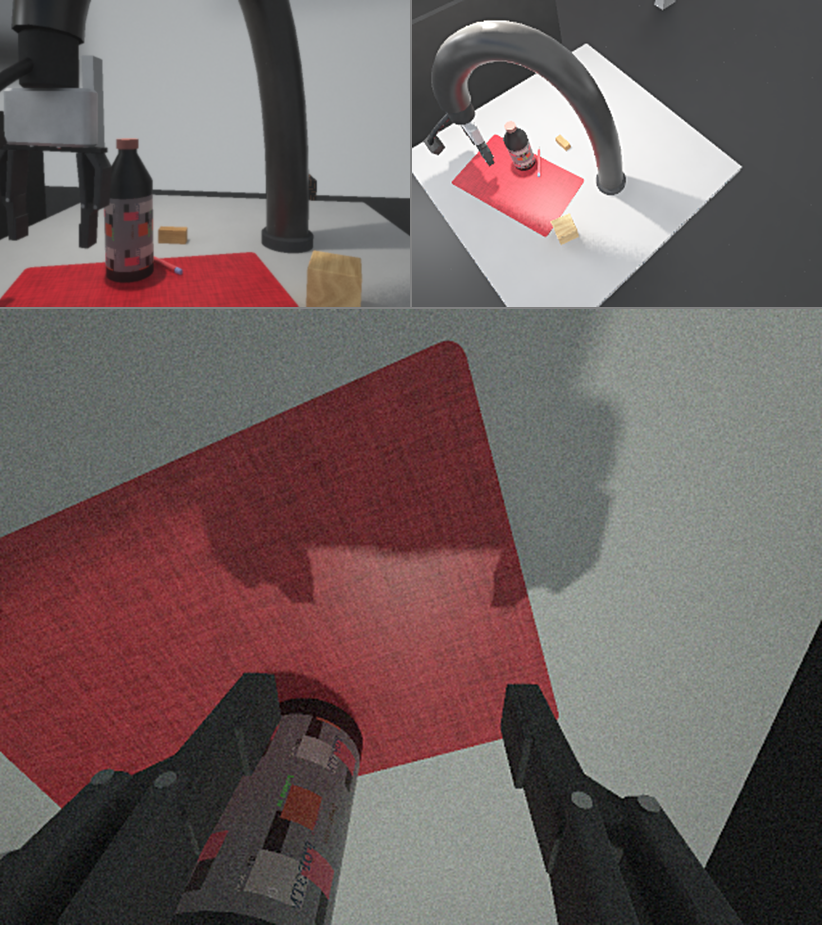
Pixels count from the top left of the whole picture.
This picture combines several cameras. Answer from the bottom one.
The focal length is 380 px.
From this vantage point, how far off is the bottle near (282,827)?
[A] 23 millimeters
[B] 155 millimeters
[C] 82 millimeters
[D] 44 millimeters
B
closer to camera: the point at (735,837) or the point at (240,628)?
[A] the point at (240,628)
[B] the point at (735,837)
A
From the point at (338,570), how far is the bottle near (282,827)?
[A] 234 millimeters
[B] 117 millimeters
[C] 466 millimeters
B
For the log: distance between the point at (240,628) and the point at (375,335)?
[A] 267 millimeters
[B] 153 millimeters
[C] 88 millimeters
B
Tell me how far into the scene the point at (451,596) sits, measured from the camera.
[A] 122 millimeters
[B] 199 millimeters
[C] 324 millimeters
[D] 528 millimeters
B
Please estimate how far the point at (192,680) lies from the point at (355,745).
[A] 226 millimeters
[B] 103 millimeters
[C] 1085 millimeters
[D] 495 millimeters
B
